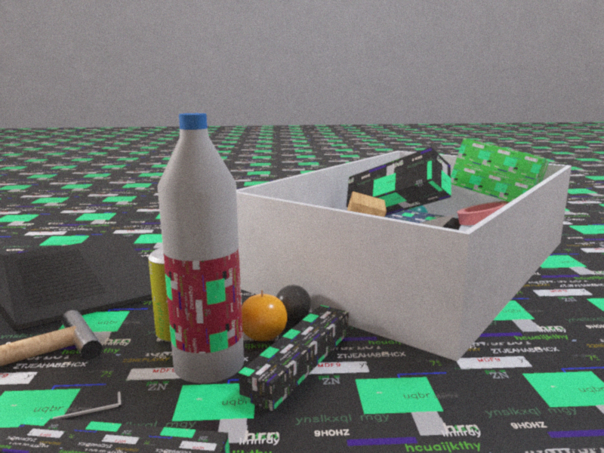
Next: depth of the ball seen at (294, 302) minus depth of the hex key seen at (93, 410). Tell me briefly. Roughly 17.5 cm farther from the camera.
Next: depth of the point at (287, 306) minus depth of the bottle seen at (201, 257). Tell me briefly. Roughly 16.6 cm farther from the camera.
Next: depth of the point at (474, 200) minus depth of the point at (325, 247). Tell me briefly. Roughly 45.3 cm farther from the camera.
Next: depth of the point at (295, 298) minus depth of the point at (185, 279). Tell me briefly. Roughly 15.9 cm farther from the camera.
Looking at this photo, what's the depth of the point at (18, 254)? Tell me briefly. That's 101.2 cm.
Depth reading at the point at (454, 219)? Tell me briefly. Somewhere near 106.3 cm.
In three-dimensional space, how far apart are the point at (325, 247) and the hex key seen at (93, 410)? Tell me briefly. Straight line: 36.2 cm.
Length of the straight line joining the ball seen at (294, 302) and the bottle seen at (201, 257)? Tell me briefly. They're about 20.8 cm apart.
